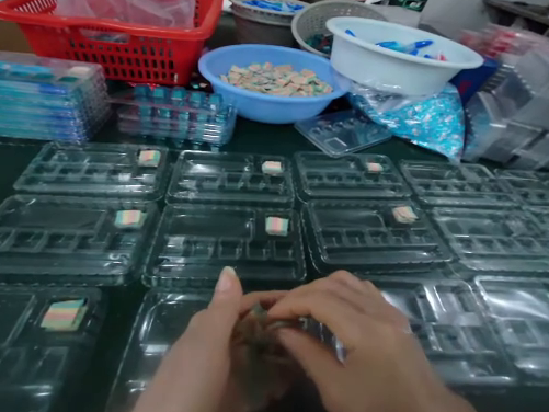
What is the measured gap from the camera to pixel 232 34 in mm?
792

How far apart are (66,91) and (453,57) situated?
618mm

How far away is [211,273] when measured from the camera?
1.172 ft

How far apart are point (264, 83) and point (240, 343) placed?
542mm

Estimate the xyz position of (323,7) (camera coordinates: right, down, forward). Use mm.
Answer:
(116, -613, 686)

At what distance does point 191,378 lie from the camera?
21.5 cm

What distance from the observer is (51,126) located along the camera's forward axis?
1.359ft

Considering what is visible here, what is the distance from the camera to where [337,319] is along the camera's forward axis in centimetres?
21.1

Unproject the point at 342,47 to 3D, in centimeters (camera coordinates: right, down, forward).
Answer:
(11.8, -35.9, 52.6)

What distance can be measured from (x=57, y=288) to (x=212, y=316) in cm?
18.6

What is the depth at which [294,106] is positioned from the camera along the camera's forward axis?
0.543m

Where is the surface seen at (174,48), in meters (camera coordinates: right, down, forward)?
(-0.173, -0.356, 0.528)

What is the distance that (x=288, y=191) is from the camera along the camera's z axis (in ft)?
1.495

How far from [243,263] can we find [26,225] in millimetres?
223

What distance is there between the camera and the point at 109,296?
330 mm

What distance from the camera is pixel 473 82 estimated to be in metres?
0.640

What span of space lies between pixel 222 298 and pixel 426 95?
502 mm
